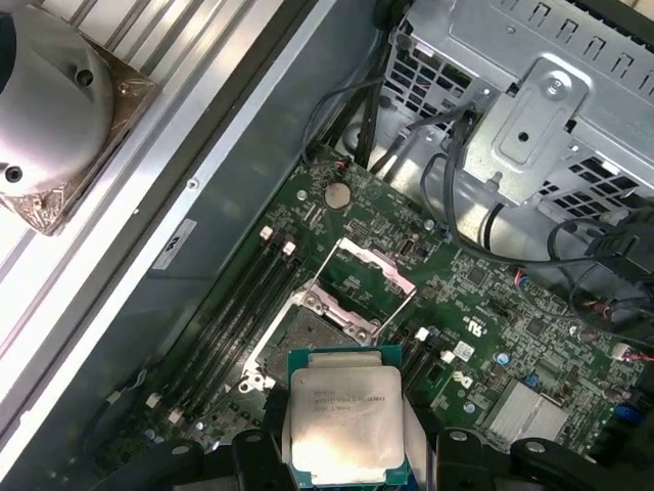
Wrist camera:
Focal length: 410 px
Query: Which object has the greater depth, the point at (334,235) or the point at (170,267)?
a. the point at (334,235)
b. the point at (170,267)
Result: a
Query: Distance of the cpu cover at (367,276) from the lens?
a. 45.8 centimetres
b. 31.1 centimetres
Result: b
Query: Report the depth value at the point at (73,406).
a. 4.7 centimetres
b. 10.2 centimetres
c. 22.1 centimetres
Result: c
Query: Kindly provide the distance between the cpu cover at (367,276) and the point at (165,477).
a. 43.4 centimetres
b. 23.0 centimetres
c. 12.1 centimetres
Result: b
Query: the depth at the point at (165,477)?
a. 9.5 centimetres
b. 5.9 centimetres
Result: a
Query: What depth does the camera see the point at (166,61) at?
a. 35.1 centimetres
b. 22.8 centimetres
Result: a
